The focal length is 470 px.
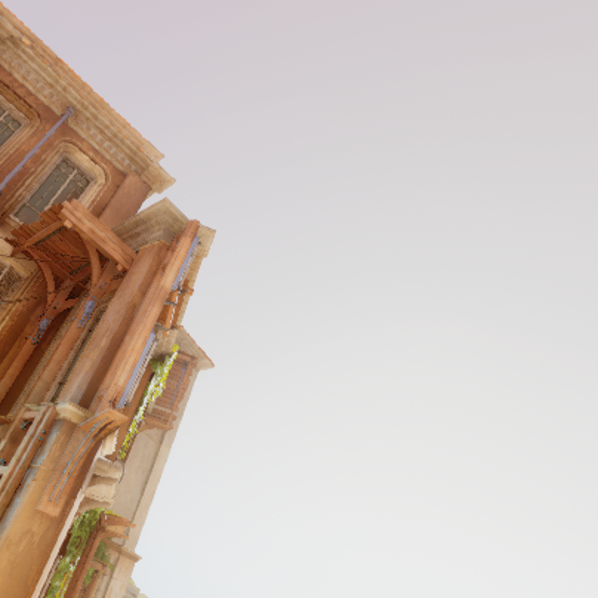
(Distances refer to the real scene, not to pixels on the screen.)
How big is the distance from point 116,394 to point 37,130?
844 centimetres

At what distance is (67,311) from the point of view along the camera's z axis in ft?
34.5

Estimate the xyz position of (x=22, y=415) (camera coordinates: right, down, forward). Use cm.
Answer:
(-448, 184, 711)

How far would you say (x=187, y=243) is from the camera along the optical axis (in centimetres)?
879

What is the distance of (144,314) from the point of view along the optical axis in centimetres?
775

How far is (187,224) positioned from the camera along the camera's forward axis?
9209 millimetres

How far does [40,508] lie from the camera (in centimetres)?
621

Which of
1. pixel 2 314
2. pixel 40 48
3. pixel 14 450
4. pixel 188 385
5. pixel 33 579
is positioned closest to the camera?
pixel 33 579

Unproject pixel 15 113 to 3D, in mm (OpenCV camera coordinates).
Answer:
(-7612, -4921, 11255)

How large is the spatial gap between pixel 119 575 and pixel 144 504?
2420 mm

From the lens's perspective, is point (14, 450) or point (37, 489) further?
point (14, 450)

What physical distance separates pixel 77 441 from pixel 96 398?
691 mm

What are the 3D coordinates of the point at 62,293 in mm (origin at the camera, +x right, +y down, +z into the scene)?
(-5626, -134, 10353)

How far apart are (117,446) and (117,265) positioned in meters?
5.42

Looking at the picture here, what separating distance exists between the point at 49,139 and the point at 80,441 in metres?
8.61

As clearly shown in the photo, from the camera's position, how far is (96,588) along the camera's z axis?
1584 cm

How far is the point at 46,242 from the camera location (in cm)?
985

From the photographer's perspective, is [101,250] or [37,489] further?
[101,250]

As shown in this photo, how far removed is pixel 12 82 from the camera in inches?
436

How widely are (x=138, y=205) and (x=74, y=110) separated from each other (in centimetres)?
311

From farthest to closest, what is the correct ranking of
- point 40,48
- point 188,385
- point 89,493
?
1. point 188,385
2. point 40,48
3. point 89,493

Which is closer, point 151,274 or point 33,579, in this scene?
point 33,579

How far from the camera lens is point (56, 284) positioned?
34.3 feet
